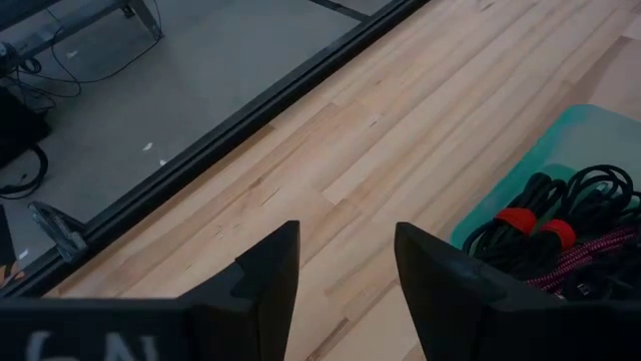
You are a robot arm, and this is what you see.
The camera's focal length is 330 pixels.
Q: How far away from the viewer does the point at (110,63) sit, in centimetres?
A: about 242.8 cm
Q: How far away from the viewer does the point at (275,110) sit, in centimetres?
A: about 42.6 cm
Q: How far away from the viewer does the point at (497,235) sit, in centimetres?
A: about 26.3 cm
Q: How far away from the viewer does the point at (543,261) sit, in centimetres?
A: about 23.5 cm
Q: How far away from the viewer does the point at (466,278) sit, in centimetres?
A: about 6.8 cm
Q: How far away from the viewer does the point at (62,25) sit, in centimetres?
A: about 246.6 cm
